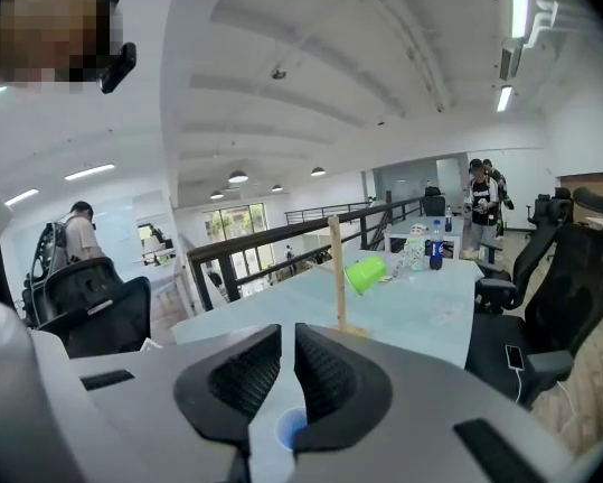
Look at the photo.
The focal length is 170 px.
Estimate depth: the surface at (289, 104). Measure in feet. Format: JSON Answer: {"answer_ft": 11.8}
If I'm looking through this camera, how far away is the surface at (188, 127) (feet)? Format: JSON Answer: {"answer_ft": 10.3}
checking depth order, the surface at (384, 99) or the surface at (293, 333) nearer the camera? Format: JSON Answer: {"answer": "surface at (293, 333)"}
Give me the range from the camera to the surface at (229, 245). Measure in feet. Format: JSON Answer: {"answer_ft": 2.8}
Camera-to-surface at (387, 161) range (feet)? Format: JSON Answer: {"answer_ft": 17.2}
